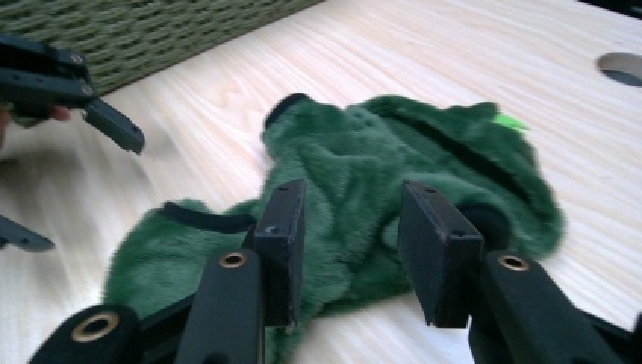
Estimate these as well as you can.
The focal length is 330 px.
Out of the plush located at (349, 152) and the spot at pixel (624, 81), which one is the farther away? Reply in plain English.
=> Between the plush located at (349, 152) and the spot at pixel (624, 81), the more distant from the lens is the spot at pixel (624, 81).
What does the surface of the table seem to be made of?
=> Light wood or wood-look laminate
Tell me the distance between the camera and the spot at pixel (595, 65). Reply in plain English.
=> As far as I can tell, the spot at pixel (595, 65) is 11.1 inches from the camera.
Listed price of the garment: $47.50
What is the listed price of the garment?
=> $47.50
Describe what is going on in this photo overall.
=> A crumpled, fuzzy green fabric item with dark trim lies on a pale wood-grain table. Black gripper fingers reach in from the bottom edge, and another dark gripper is visible at the left. A woven-looking olive surface fills the top left corner.
